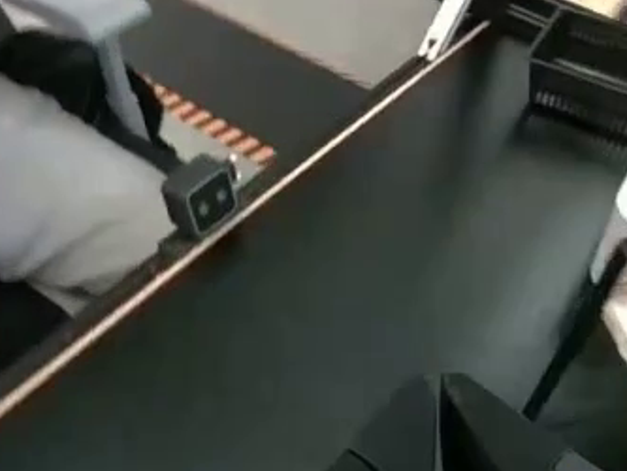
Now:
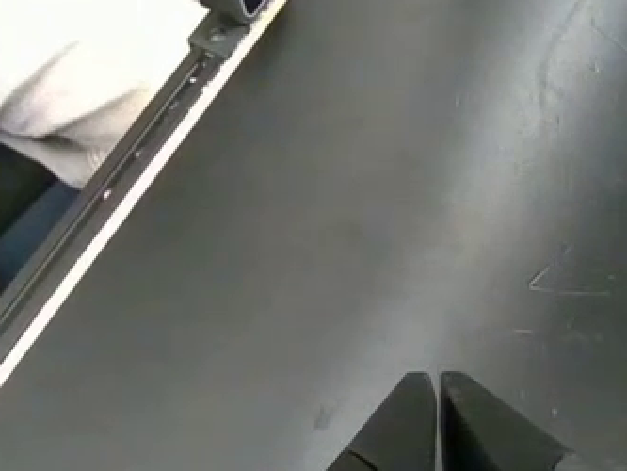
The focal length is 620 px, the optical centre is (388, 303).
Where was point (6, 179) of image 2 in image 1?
[30, 320]
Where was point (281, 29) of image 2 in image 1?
[231, 245]
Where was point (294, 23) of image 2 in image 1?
[242, 243]
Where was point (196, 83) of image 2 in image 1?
[154, 271]
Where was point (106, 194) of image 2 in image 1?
[74, 335]
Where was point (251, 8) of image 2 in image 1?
[202, 229]
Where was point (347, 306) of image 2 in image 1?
[217, 435]
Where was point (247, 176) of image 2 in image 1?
[174, 336]
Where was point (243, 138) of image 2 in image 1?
[179, 310]
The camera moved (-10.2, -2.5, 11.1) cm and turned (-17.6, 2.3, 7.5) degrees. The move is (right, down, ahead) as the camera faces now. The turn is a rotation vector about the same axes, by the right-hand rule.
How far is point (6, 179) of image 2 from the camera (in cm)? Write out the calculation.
In image 1: (30, 320)
Lens distortion: small
Without the rotation = (30, 320) rotated by (17.6, -2.3, -7.5) degrees = (-22, 176)
Parallax in x = -22 − 6 = -28 px
Pixels from centre = -22 − 388 = -410 px
Depth = (focal length × move right − pixels from centre × move ahead) ÷ parallax = (620 × (-10.2) − (-410) × 11.1) ÷ (-28) = (-6324 − (-4551)) ÷ (-28) = -1773 ÷ (-28) = 63.3 cm
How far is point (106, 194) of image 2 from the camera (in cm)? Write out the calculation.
In image 1: (74, 335)
Lens distortion: small
Without the rotation = (74, 335) rotated by (17.6, -2.3, -7.5) degrees = (29, 185)
Parallax in x = 29 − 106 = -77 px
Pixels from centre = 29 − 388 = -359 px
Depth = (focal length × move right − pixels from centre × move ahead) ÷ parallax = (620 × (-10.2) − (-359) × 11.1) ÷ (-77) = (-6324 − (-3984.9)) ÷ (-77) = -2339.1 ÷ (-77) = 30.4 cm
